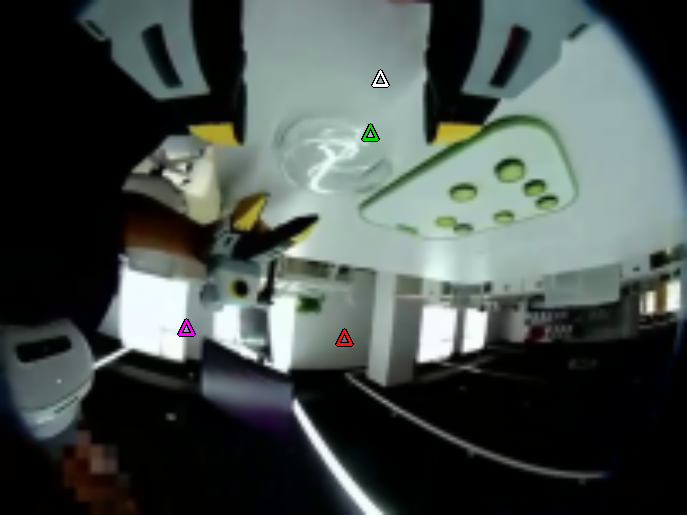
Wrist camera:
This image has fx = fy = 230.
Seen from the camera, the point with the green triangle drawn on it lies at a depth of 0.5 feet.
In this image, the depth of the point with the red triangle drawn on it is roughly 16.9 feet.
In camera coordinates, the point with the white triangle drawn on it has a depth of 0.4 feet.
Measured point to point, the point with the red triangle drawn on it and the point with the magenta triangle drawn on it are 11.9 feet apart.
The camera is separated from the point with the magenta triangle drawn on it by 12.5 feet.
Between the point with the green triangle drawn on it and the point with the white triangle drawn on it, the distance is 0.2 feet.
